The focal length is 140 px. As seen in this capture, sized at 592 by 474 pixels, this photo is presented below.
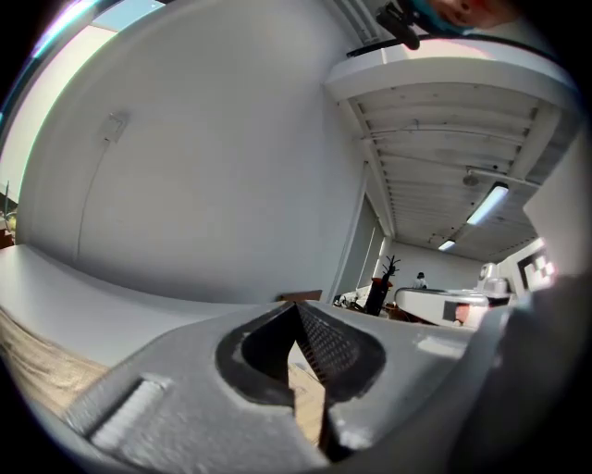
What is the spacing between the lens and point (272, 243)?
0.79 meters

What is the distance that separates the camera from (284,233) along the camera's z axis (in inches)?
33.03

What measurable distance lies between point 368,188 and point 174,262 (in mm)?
2551

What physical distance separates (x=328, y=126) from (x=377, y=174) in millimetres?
1210

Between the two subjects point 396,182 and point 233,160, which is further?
point 396,182

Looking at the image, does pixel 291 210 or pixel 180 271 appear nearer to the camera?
pixel 180 271

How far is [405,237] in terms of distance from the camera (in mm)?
3985

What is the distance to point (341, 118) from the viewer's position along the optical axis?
3.461ft

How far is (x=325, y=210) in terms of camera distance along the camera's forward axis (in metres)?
1.11

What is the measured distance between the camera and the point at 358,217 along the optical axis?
1.59 meters

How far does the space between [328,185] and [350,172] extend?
448 millimetres

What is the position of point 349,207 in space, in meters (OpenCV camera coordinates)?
(0.585, -0.284, 1.444)

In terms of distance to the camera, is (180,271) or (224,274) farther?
(224,274)

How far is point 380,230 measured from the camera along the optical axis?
3.56 meters

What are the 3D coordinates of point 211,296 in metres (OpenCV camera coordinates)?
(-0.396, 0.297, 0.569)

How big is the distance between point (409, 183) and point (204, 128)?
2683 mm

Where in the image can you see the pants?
[36, 362]

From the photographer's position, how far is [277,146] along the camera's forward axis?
0.68 meters
